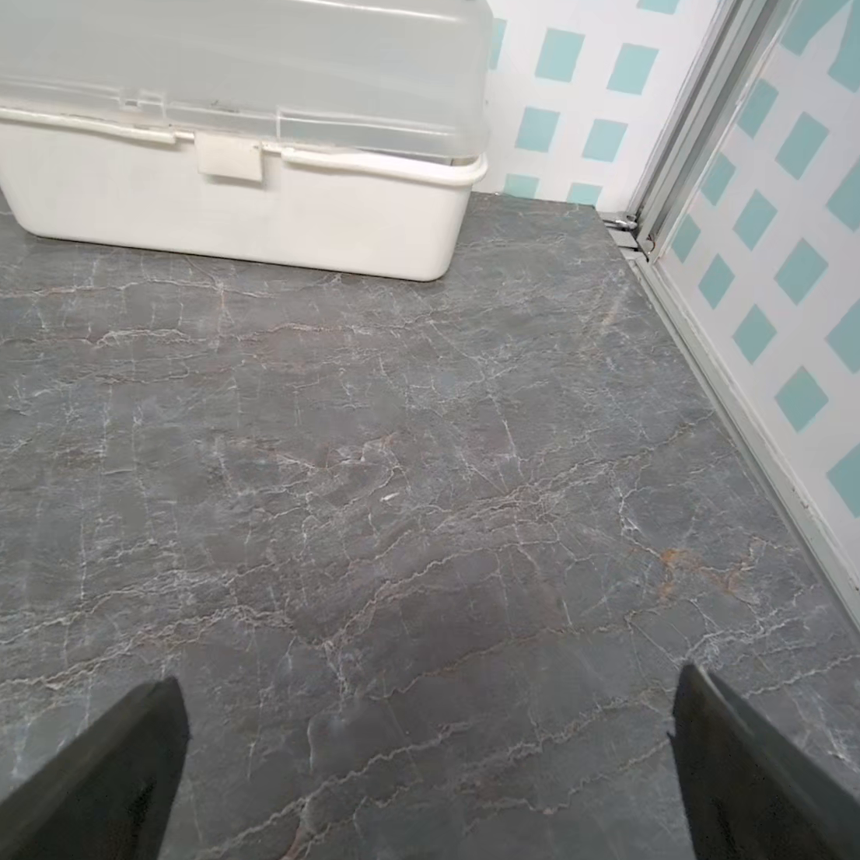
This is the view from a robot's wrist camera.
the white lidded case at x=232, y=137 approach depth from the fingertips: 0.229 m
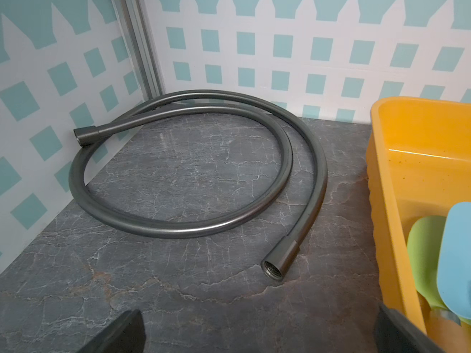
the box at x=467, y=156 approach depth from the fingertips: 0.230 m
